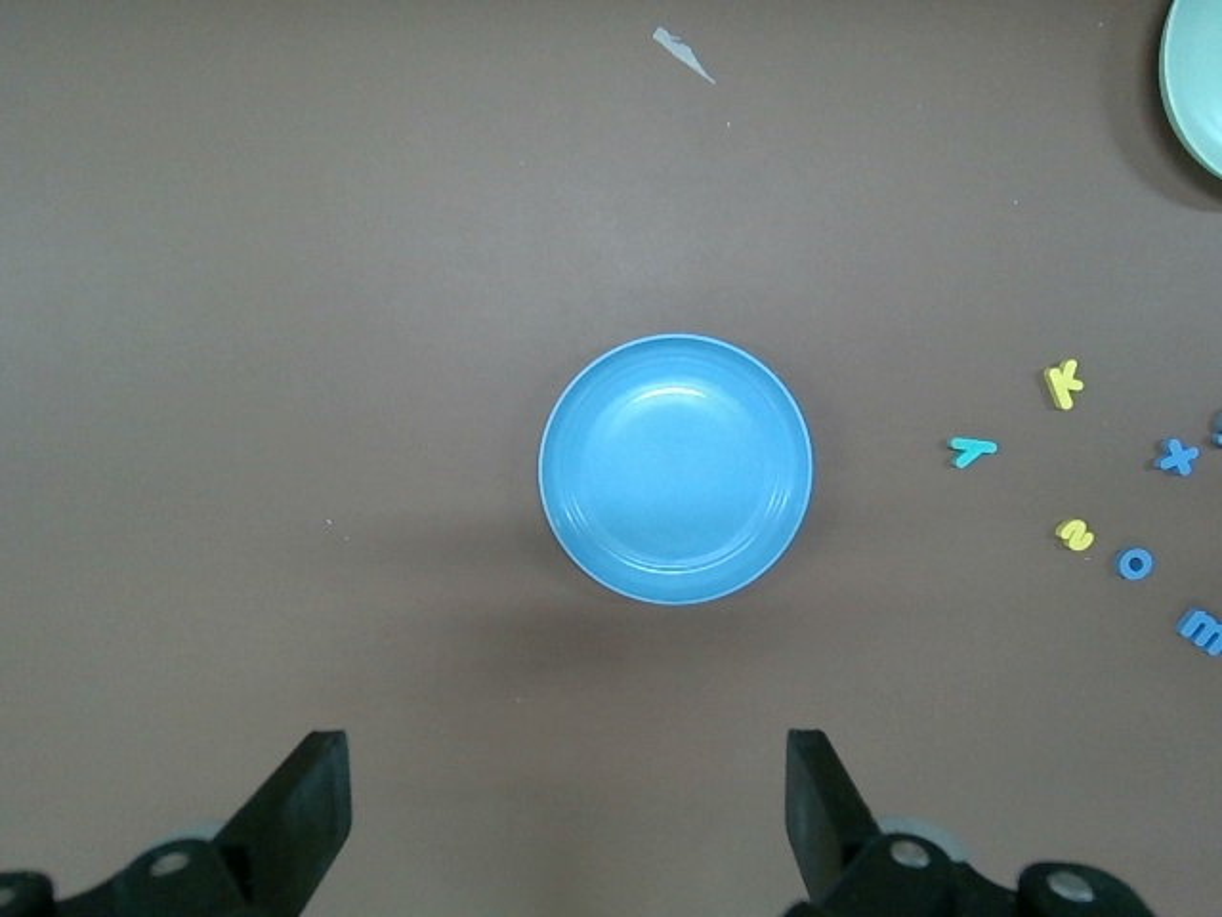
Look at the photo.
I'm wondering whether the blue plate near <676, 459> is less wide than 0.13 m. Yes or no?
no
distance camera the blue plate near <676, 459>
55.2 cm
